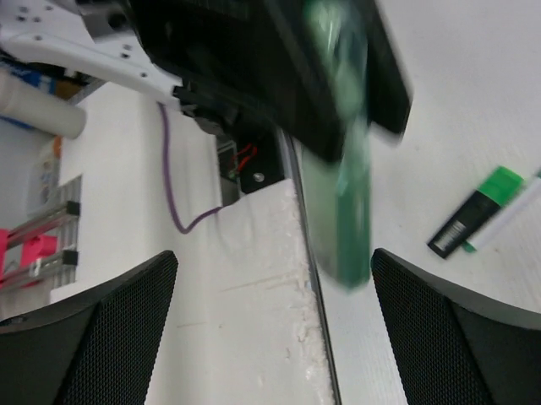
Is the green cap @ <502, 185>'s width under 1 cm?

Nope.

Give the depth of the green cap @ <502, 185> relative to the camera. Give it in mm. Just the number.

315

